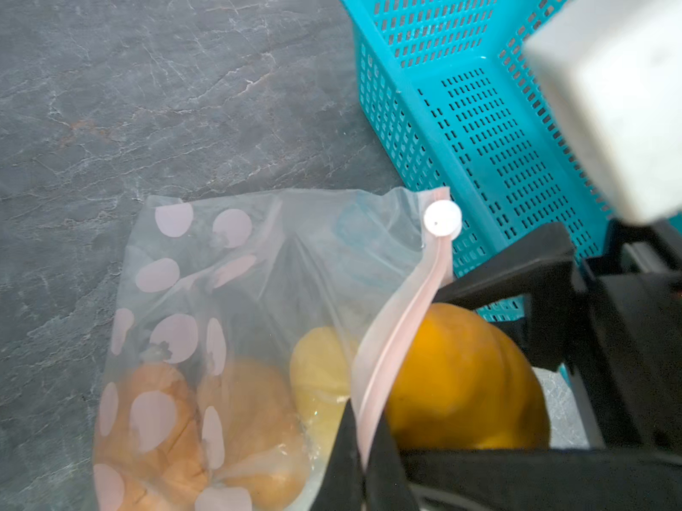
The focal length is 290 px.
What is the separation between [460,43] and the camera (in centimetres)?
32.1

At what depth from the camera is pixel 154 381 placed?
0.633 feet

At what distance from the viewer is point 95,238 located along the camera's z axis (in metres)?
0.239

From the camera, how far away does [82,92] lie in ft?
0.884

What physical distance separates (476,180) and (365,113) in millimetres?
139

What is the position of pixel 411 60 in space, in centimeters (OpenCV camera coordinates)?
(7.8, -19.9, 30.9)

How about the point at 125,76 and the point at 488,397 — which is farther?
the point at 125,76

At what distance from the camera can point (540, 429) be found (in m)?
0.090

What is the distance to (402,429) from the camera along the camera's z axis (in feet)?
0.281

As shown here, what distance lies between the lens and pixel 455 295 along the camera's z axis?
116mm

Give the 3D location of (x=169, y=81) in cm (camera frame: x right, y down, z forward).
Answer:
(-16.1, -15.5, 28.5)

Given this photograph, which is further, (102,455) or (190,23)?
(190,23)

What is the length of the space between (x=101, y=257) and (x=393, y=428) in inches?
10.02

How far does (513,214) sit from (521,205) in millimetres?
17

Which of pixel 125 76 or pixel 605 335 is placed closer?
pixel 605 335

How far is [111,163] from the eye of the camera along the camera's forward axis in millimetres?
257

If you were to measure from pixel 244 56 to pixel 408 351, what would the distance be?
33.1cm
